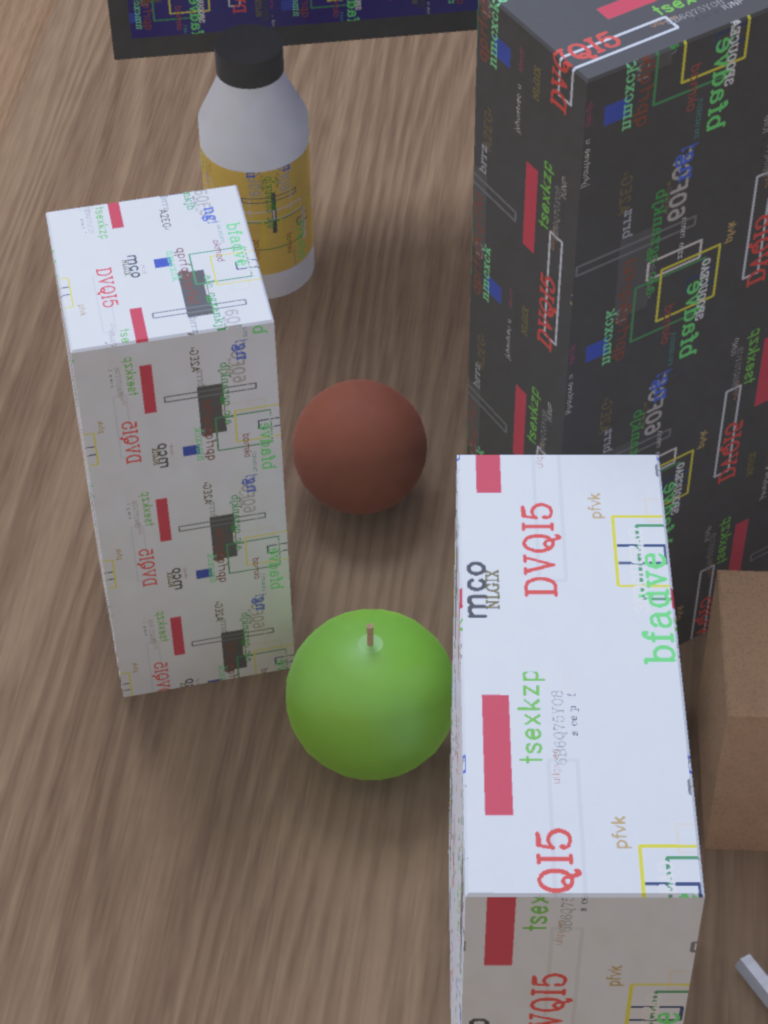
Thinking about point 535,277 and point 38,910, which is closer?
point 535,277

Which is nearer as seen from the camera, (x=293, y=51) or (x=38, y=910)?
(x=38, y=910)

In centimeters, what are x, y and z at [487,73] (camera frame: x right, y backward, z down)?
(3.3, -70.6, -13.9)

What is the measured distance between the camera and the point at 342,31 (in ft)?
3.400

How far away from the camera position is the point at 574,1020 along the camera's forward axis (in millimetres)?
616

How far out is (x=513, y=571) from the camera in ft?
2.121

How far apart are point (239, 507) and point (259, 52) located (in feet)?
0.805

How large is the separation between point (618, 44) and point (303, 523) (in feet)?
1.093

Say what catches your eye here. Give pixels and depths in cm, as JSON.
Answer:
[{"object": "bottle", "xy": [261, 152], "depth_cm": 98.5}, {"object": "ball", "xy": [359, 447], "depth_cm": 91.2}]

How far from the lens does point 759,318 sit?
0.783m

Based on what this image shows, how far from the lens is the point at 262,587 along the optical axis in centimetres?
85.6

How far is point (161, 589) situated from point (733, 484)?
8.65 inches

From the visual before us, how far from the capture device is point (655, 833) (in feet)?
1.915

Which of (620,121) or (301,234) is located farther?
(301,234)

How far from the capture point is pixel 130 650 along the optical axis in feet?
2.841

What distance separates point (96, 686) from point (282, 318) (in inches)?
8.95

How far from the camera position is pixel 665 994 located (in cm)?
60.6

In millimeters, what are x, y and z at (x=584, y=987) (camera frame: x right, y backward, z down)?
(54, -604, 128)
